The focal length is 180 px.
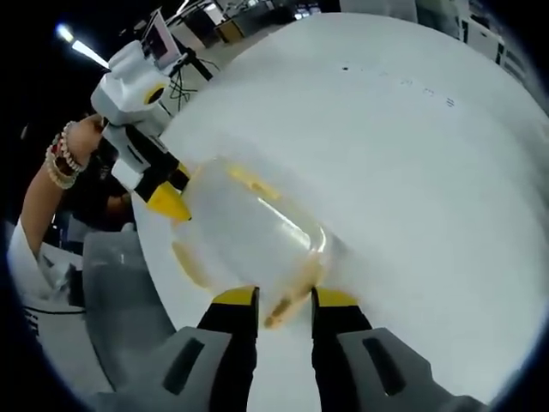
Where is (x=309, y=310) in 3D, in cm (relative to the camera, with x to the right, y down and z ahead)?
(3.0, 11.0, 17.4)

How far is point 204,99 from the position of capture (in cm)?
44.4

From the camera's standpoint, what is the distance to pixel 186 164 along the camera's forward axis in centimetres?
34.9

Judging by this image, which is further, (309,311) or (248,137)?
(248,137)

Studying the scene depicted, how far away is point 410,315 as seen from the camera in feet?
0.421

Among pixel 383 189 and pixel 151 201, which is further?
pixel 383 189

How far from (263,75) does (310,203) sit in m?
0.361

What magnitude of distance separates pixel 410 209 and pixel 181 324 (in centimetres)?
37.7

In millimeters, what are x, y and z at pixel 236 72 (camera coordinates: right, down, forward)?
(-142, -424, 436)

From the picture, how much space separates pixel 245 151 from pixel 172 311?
31.4cm

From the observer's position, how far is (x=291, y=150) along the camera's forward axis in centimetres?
24.8

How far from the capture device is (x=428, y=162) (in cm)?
16.5

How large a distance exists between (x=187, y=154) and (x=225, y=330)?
399 mm

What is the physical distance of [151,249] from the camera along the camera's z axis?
0.322 metres

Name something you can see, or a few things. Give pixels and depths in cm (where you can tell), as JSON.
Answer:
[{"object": "container", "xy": [249, 227]}, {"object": "yellow latch", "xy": [287, 309]}, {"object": "broad white tabletop", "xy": [412, 154], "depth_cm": 17.7}]

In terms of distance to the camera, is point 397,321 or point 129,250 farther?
point 129,250

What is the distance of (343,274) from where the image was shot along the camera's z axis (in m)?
0.173

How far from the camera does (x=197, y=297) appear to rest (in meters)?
0.235
